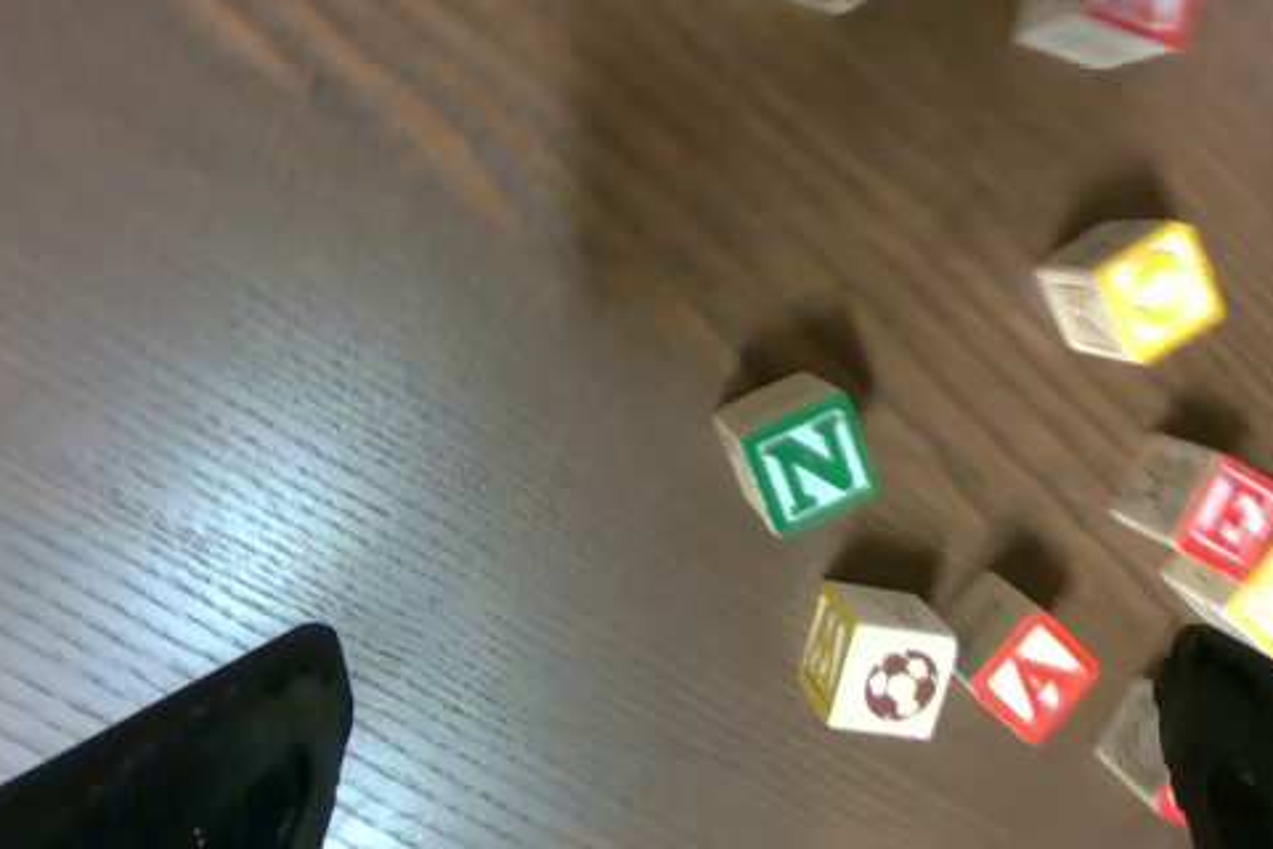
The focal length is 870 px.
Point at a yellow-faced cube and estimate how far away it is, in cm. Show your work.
Position in the image: (1131, 293)
Edges: (1103, 227), (1162, 358)
Apparent span = √((1162 - 1103)² + (358 - 227)²) = 144 px
Actual span ≈ 4.0 cm
Distance from the camera = focal length × actual span / apparent span = 870 × 4.0 / 144 = 24.2 cm
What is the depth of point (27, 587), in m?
0.203
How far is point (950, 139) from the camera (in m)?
0.239
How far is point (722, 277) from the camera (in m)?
0.230
